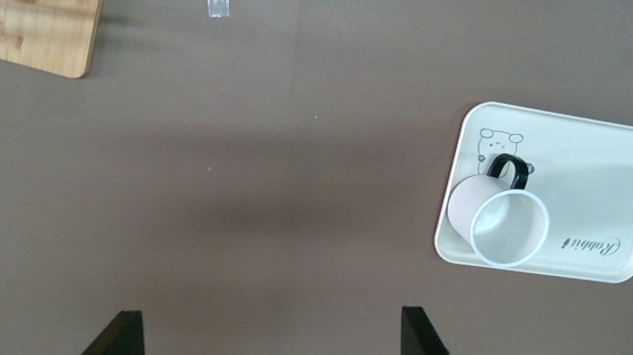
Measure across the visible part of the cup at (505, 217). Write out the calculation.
True size ≈ 11.2 cm
Opposite edges: (476, 176), (532, 256)
Size in the image = sqrt((532 - 476)^2 + (256 - 176)^2) = 98 px
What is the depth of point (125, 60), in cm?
50.4
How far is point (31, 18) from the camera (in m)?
0.480
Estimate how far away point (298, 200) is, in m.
0.557
